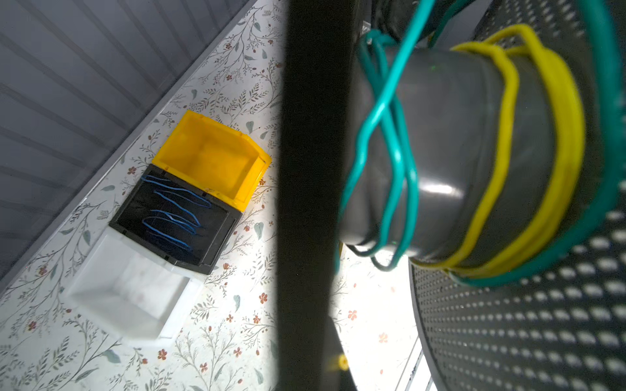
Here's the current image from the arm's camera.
(1) So how long's the white bin at (135,294)? (Unit: millimeters)
Solution: 182
(2) Tell me how far into the scene the yellow bin at (214,156) sits, measured from the camera. (Unit: millimeters)
Solution: 472
(3) Any idea how far the white bin at (135,294) is from the yellow bin at (214,156)? (Unit: millimeters)
Solution: 285
